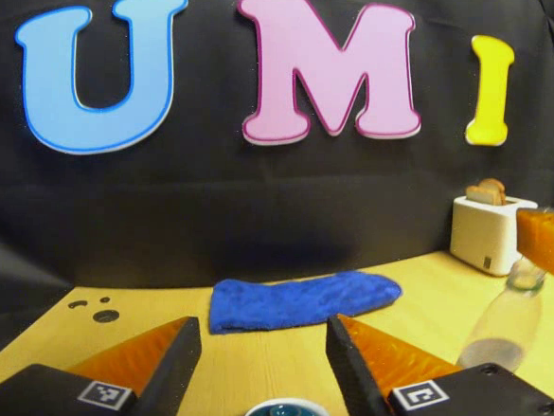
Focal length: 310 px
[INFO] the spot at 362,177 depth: 54.2 centimetres
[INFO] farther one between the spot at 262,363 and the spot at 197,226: the spot at 197,226
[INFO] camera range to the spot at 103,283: 56.5 centimetres
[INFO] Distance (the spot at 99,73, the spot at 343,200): 49.8 centimetres
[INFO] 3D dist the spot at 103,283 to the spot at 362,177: 59.7 centimetres
